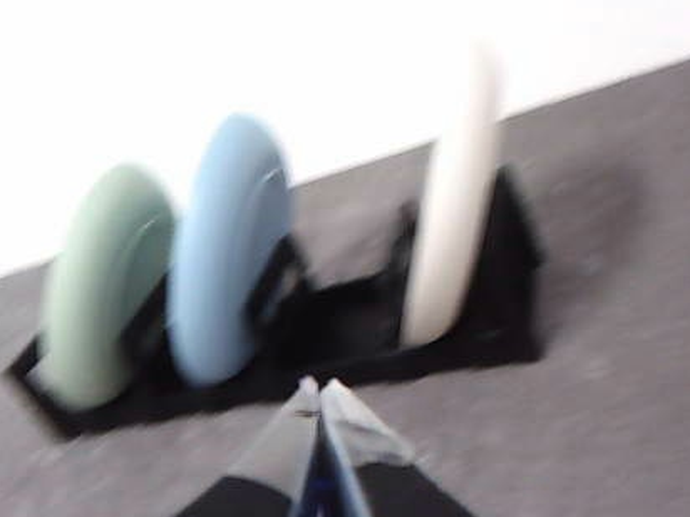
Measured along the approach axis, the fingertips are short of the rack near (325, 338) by 0.39 meters.
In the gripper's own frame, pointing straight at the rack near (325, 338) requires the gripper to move down.
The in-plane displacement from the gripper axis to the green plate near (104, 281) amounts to 0.15 meters to the left and 0.13 meters down.
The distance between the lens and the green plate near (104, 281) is 0.52 meters.
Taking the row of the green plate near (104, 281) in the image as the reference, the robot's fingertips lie below it.
